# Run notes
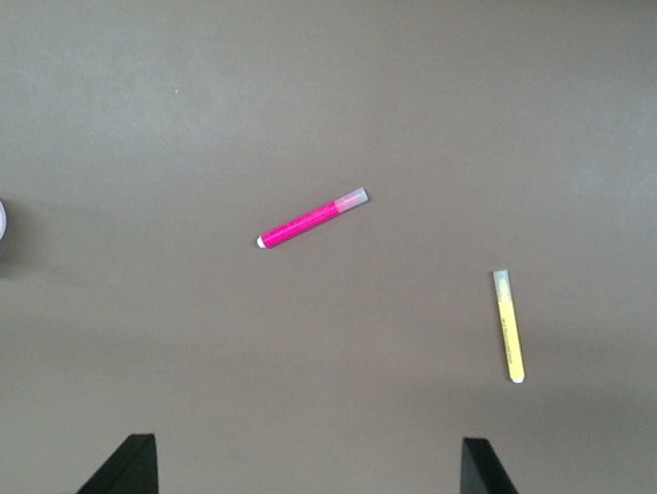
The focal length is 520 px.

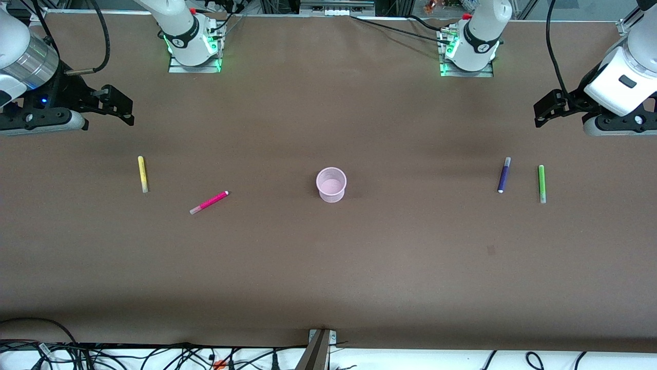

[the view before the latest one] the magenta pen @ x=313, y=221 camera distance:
583 mm.
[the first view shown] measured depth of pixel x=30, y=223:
612 mm.
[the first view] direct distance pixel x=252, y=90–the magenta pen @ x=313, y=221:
159 mm.
